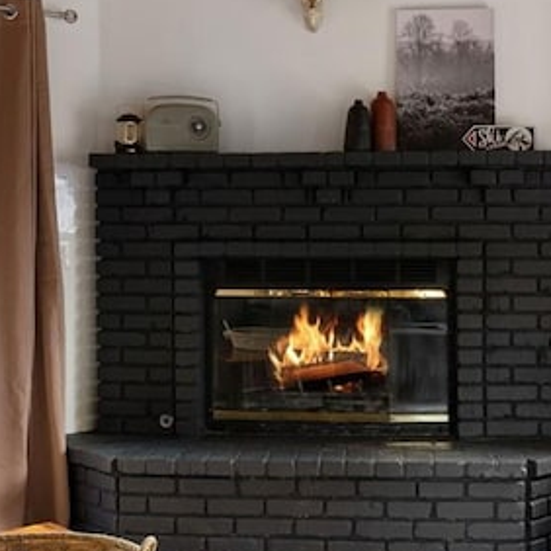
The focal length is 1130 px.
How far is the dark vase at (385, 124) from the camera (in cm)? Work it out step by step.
Edges: (384, 90), (384, 151)
Physical size ~ 22.5 cm
Apparent size = 151 - 90 = 61 px
Distance from the camera = focal length * physical size / apparent size = 1130 * 22.5 / 61 = 416.8 cm
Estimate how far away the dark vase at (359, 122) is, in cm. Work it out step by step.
Edges: (357, 98), (357, 152)
Physical size ~ 19.7 cm
Apparent size = 152 - 98 = 54 px
Distance from the camera = focal length * physical size / apparent size = 1130 * 19.7 / 54 = 412.2 cm
